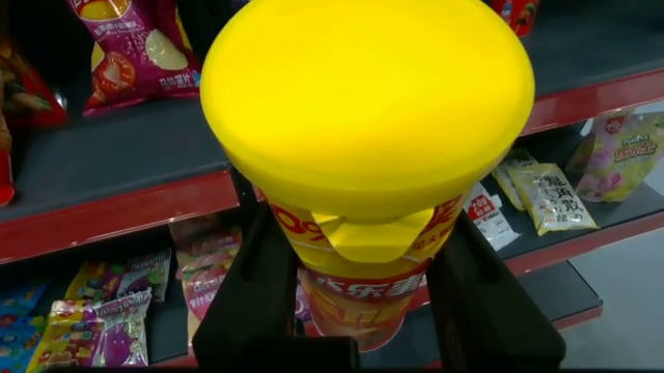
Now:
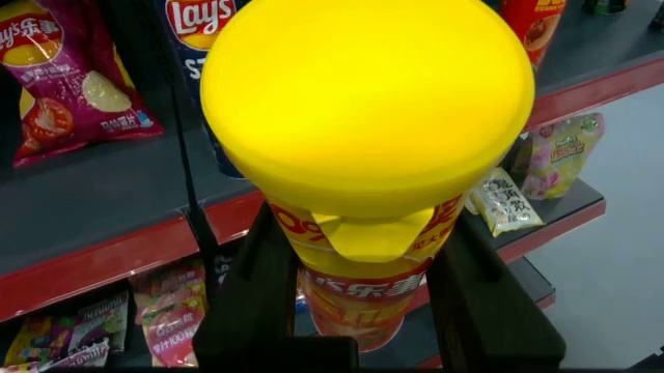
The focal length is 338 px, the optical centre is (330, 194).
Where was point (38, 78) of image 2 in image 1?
[109, 32]
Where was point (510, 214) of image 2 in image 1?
[560, 214]
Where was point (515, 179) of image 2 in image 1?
[569, 178]
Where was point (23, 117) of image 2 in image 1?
[93, 70]
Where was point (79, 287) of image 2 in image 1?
[130, 226]
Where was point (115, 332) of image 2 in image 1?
[157, 283]
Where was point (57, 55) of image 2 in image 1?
[126, 12]
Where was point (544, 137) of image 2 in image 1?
[609, 133]
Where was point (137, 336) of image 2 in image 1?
[176, 289]
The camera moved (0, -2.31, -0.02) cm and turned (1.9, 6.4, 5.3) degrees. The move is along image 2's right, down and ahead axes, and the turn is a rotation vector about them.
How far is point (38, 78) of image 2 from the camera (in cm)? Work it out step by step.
Match in image 1: (109, 32)
Lens distortion: small
Corrected for the turn = (109, 32) rotated by (-1.9, -6.4, -5.3) degrees = (39, 56)
Shift in y = 56 - 78 = -22 px
Pixels from centre = 56 - 194 = -138 px
Depth = (focal length × move down - pixels from centre × move ahead) / shift = (338 × (-2.31) - (-138) × (-0.02)) / (-22) = (-780.78 - 2.76) / (-22) = -783.54 / (-22) = 35.6 cm
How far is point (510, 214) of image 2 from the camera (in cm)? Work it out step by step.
Match in image 1: (560, 214)
Lens distortion: small
Corrected for the turn = (560, 214) rotated by (-1.9, -6.4, -5.3) degrees = (510, 205)
Shift in y = 205 - 214 = -9 px, too small to triangulate
Depth ≈ 79.0 cm
